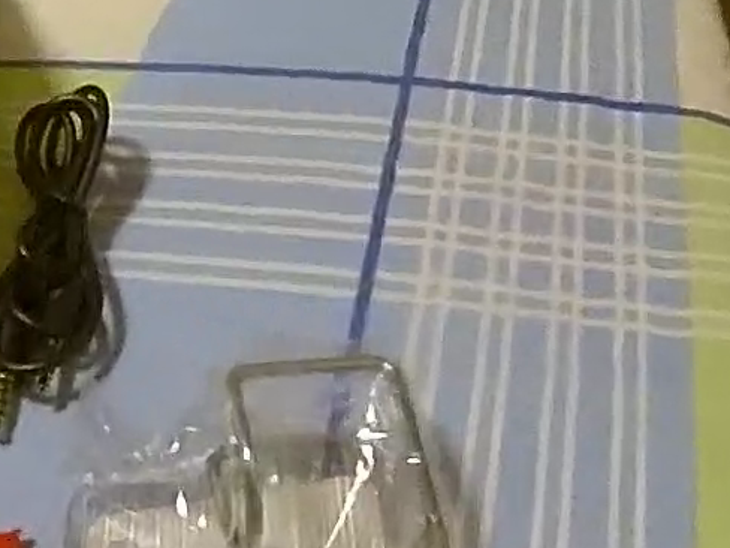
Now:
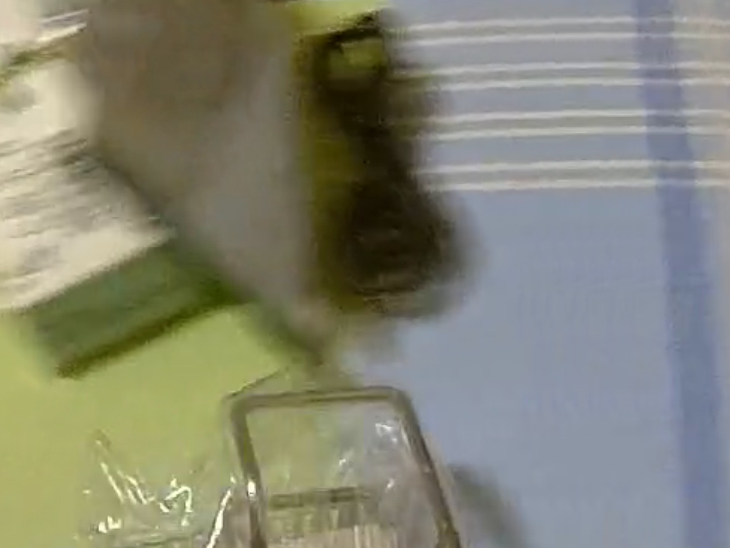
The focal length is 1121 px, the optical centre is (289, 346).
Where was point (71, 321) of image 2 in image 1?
out of view
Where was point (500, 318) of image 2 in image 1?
[139, 414]
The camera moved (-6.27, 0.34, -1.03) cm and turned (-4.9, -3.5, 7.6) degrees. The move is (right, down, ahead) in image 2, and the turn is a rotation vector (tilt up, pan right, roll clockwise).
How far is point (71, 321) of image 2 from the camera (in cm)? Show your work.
Same point in image 1: out of view, so can't triangulate
Depth ≈ 24.7 cm
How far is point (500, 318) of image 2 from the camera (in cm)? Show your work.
Same point in image 1: (139, 414)
Lens distortion: small
Without the rotation = (139, 414) rotated by (4.9, 3.5, -7.6) degrees = (212, 333)
Disparity in x = 212 - 500 = -288 px
Pixels from centre = 212 - 289 = -77 px
Depth = (focal length · move right - pixels from centre · move ahead) / disparity = (1121 · (-6.27) - (-77) · (-1.03)) / (-288) = (-7028.67 - 79.31) / (-288) = -7107.98 / (-288) = 24.7 cm
